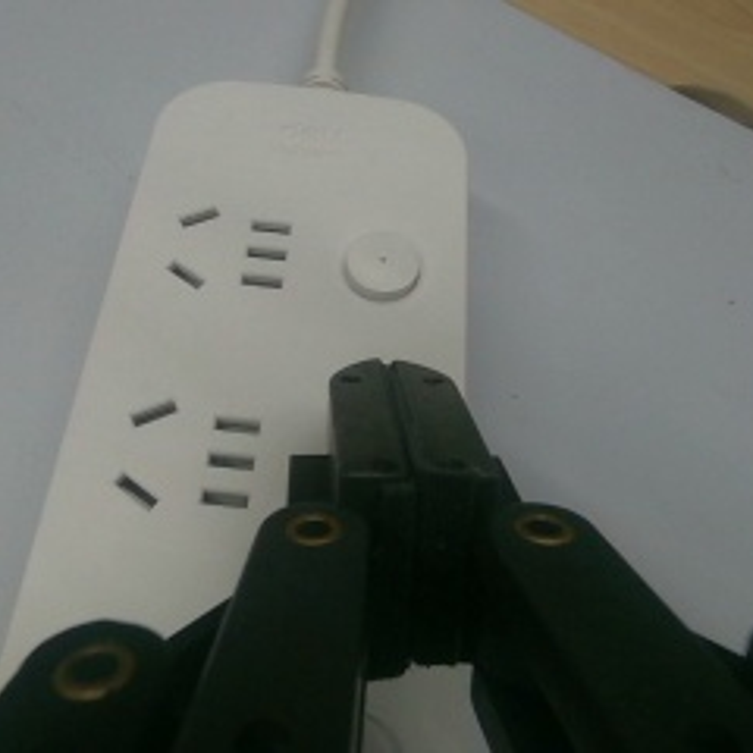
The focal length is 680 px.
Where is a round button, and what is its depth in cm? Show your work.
Location: (381, 268)
Opposite edges: (346, 266), (421, 266)
Size in pixels = 421 - 346 = 75 px
True size ~ 1.4 cm
Distance from the camera = focal length * true size / size in pixels = 680 * 1.4 / 75 = 12.7 cm
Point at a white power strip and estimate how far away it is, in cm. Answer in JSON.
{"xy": [290, 274], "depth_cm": 12.9}
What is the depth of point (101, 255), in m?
0.168
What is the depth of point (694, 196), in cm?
18.5
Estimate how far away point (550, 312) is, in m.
0.166
